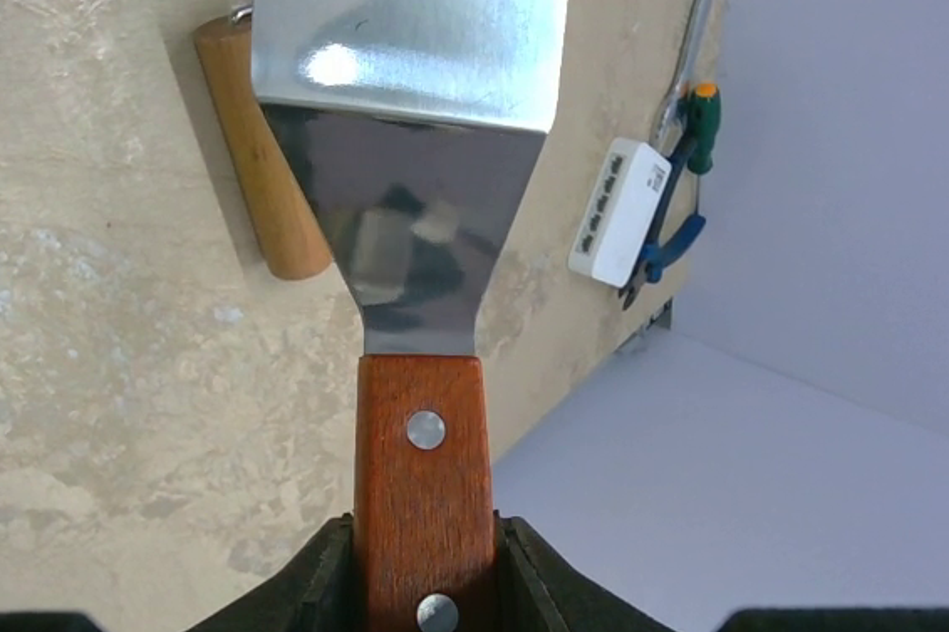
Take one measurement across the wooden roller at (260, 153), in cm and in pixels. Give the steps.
Actual size: about 10.5 cm
Edge pixels: (215, 21), (304, 277)
Size in the image = sqrt((304 - 215)^2 + (277 - 21)^2) = 271 px
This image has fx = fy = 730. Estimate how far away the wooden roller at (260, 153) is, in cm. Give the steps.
Distance = focal length * actual size / size in the image = 730 * 10.5 / 271 = 28.3 cm
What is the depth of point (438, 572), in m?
0.094
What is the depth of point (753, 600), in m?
0.526
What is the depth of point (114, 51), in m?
0.249
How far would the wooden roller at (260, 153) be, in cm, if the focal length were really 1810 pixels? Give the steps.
Distance = focal length * actual size / size in the image = 1810 * 10.5 / 271 = 70.1 cm
